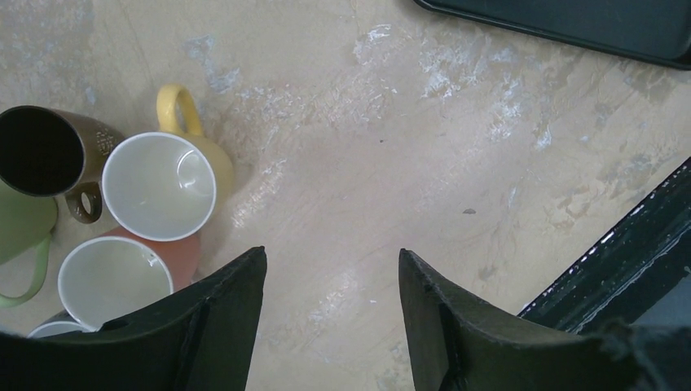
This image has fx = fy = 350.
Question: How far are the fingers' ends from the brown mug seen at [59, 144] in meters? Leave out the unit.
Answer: 0.275

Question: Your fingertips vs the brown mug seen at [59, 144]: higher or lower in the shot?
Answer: lower

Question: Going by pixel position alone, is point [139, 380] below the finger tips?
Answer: yes

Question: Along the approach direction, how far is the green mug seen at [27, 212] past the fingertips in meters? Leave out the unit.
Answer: 0.114

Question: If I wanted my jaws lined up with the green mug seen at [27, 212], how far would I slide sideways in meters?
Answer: 0.276 left

